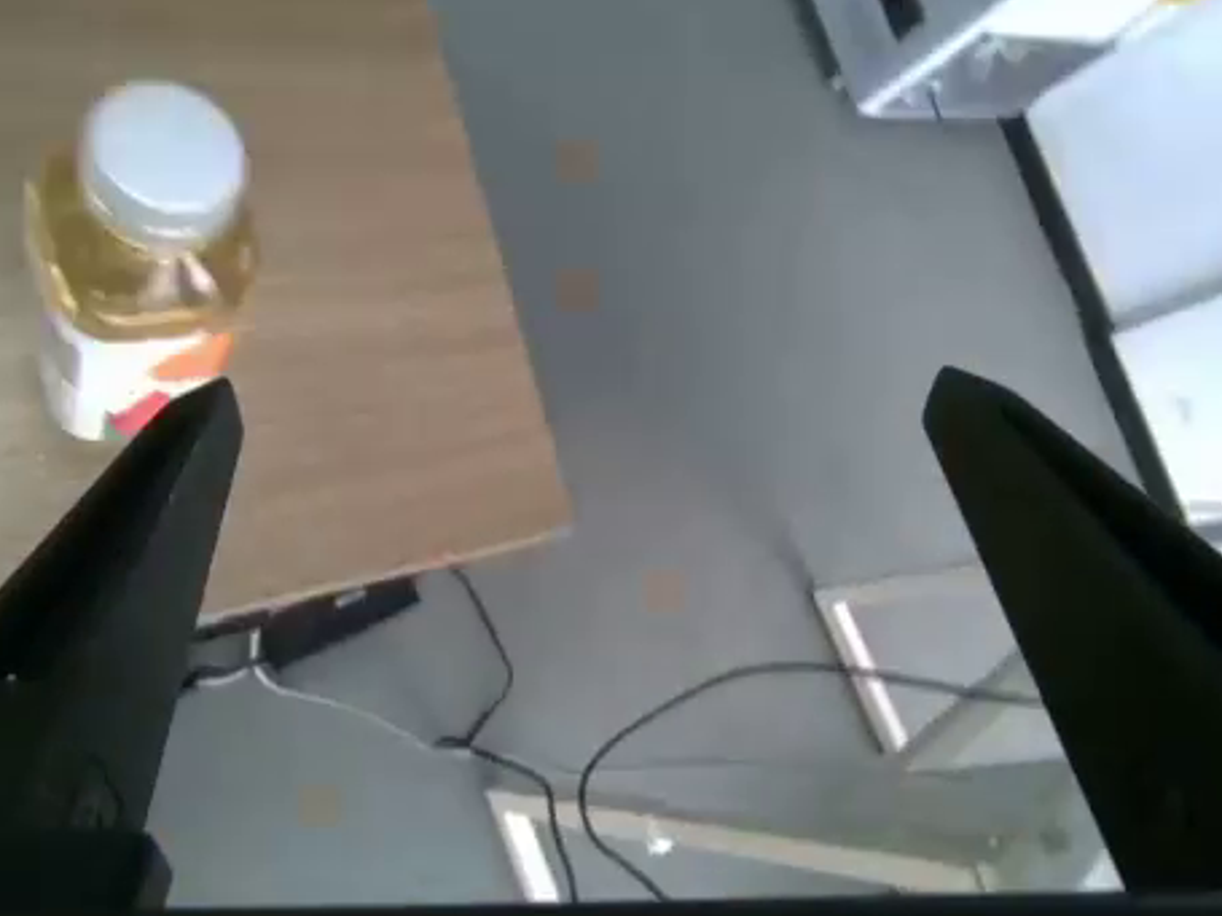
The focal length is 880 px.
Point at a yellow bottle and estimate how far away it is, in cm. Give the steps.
Pixel: (138, 264)
Edges: (34, 266), (254, 250)
Size in pixels = sqrt((254 - 34)^2 + (266 - 250)^2) = 221 px
True size: about 6.1 cm
Depth = focal length * true size / size in pixels = 880 * 6.1 / 221 = 24.3 cm
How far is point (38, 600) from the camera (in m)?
0.081
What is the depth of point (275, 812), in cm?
100.2
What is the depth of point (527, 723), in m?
1.223
